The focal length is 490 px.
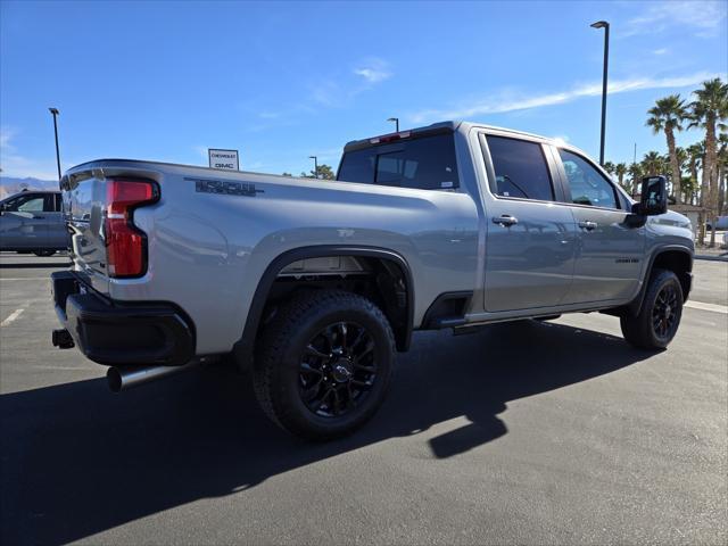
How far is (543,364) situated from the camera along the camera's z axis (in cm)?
464

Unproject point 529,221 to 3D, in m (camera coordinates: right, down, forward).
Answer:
(1.25, -0.39, 3.71)

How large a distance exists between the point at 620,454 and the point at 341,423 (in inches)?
64.4

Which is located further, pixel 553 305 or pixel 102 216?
pixel 553 305

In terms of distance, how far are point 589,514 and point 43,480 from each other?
105 inches

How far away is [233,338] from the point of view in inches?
101

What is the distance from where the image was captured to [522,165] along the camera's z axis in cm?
399

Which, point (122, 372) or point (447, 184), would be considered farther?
point (447, 184)

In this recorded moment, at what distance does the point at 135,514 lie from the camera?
2.22m

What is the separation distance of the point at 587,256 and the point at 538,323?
8.23 ft

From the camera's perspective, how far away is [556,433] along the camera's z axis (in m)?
3.13

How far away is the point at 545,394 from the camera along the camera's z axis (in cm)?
385

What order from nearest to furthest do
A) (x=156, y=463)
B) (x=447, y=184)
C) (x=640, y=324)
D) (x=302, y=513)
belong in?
(x=302, y=513), (x=156, y=463), (x=447, y=184), (x=640, y=324)

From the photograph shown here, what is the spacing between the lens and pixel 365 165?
4.50 m

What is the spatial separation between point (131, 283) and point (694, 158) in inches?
2612

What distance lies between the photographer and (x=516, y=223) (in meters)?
3.63

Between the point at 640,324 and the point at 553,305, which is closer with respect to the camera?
the point at 553,305

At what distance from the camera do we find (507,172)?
12.7 feet

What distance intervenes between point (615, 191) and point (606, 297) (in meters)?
1.02

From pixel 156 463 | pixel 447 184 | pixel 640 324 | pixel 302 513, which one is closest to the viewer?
pixel 302 513

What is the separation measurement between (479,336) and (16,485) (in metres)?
4.62

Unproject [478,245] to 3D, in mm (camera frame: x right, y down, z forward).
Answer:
(796, -194, 3428)

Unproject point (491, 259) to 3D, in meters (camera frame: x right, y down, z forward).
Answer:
(0.91, -0.09, 3.52)
